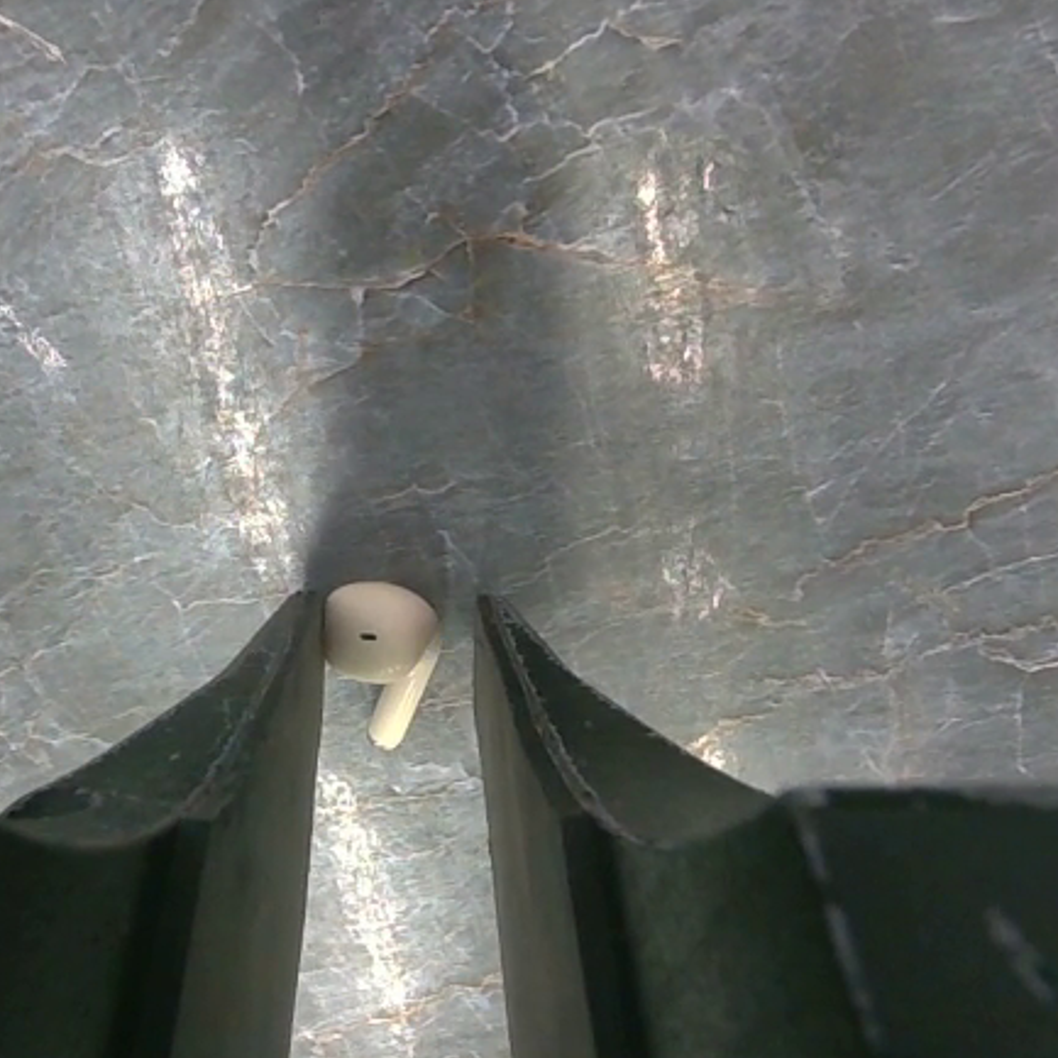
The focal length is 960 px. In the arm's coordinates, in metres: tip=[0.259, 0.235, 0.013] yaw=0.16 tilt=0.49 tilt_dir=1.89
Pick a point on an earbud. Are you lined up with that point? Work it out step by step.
Earbud: at (379, 629)
Where the gripper would land: (398, 619)
Offset right in the image ≈ -0.003 m
Offset up in the image ≈ 0.001 m
Image right, in the arm's axes = (cos(yaw), sin(yaw)) = (cos(0.16), sin(0.16)) = (0.987, 0.159)
Image up, in the arm's axes = (-sin(yaw), cos(yaw)) = (-0.159, 0.987)
Move = offset right · image right + offset up · image up = -0.003 · (0.987, 0.159) + 0.001 · (-0.159, 0.987) = (-0.003, 0.001) m
Target = tip + move = (0.259, 0.235) + (-0.003, 0.001) = (0.256, 0.236) m
Length of the move = √((-0.003)² + 0.001²) = 0.003 m
Lined up (within 0.02 m)? 0.003 < 0.02, so yes
